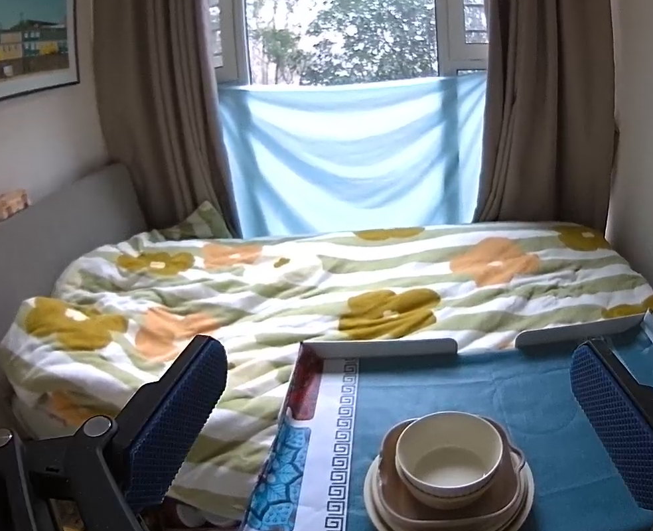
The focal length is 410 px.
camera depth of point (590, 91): 122.6 centimetres
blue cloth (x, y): (466, 387)
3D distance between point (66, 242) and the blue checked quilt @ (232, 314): can't see any blue checked quilt
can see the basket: no
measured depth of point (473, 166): 167.6 centimetres
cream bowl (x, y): (448, 460)
